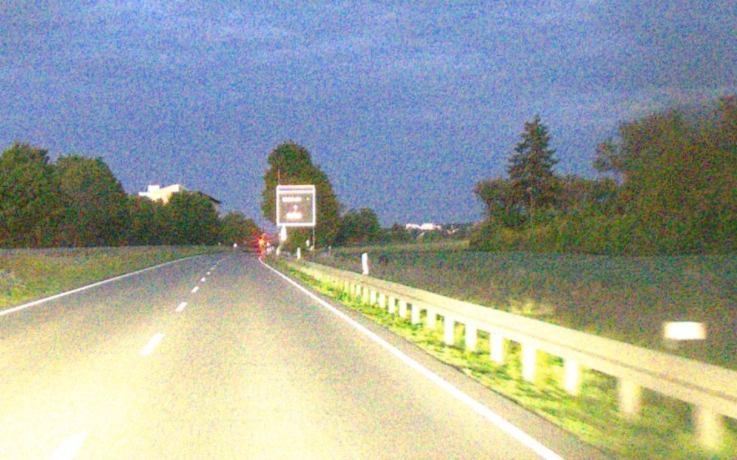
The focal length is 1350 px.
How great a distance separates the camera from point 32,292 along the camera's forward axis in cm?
3544

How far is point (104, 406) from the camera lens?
497 inches

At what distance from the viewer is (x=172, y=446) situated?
1024cm

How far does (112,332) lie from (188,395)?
9.72 m

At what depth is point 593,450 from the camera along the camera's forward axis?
1030cm

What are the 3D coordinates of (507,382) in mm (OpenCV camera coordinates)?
(1582, 1661, 15559)

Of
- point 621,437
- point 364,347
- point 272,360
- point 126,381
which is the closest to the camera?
point 621,437

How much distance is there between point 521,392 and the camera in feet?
48.3

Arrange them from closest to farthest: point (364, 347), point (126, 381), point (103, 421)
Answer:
point (103, 421)
point (126, 381)
point (364, 347)

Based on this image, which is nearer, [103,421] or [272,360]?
[103,421]

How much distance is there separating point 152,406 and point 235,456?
3.18 m

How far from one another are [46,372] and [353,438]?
610 centimetres

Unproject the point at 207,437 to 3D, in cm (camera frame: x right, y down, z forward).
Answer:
(-130, 160, 1081)

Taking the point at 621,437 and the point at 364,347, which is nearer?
the point at 621,437

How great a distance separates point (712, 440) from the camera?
1008 centimetres

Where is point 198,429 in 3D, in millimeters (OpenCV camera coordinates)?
(-1420, 1585, 11111)

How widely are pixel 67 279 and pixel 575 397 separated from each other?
33270 mm

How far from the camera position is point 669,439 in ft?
36.3

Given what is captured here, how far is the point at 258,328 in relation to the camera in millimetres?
24221

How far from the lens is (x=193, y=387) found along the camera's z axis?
14.5 m

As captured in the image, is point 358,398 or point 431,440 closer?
point 431,440

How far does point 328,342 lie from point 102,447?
1120 cm

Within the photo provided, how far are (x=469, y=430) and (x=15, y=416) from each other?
3967 millimetres
